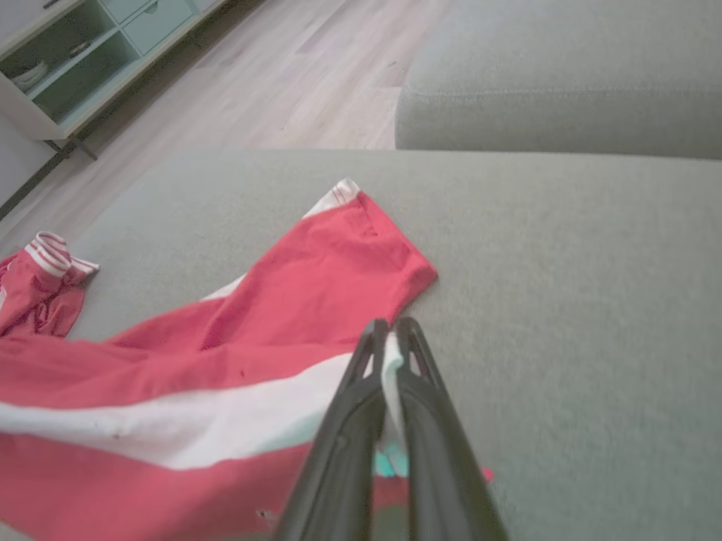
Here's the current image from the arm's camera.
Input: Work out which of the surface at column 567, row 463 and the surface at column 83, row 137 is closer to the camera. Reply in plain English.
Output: Measured from the camera, the closer of the surface at column 567, row 463 and the surface at column 83, row 137 is the surface at column 567, row 463.
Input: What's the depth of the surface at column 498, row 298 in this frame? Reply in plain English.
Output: Looking through the camera, the surface at column 498, row 298 is about 24.6 centimeters away.
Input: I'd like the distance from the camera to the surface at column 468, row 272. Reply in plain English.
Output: Measured from the camera, the surface at column 468, row 272 is 26.7 centimeters away.
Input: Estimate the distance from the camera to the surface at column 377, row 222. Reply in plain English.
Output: By my estimate, the surface at column 377, row 222 is 31.6 centimeters from the camera.
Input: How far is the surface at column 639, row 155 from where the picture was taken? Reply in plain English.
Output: In camera coordinates, the surface at column 639, row 155 has a depth of 41.6 centimeters.
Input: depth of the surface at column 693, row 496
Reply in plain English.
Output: The depth of the surface at column 693, row 496 is 15.0 centimeters.
